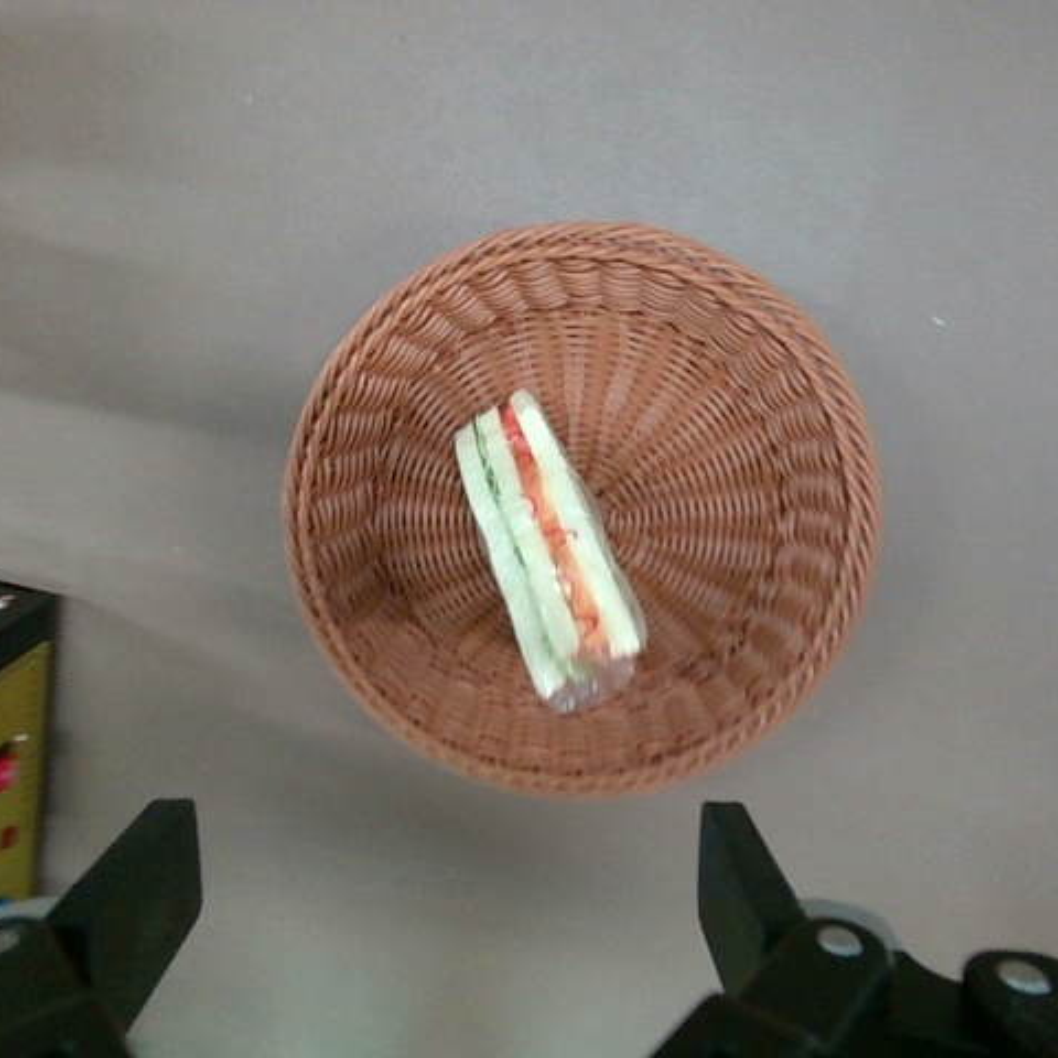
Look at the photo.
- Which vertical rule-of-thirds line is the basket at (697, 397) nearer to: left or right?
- right
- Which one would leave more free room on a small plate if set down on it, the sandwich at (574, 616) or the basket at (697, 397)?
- the sandwich
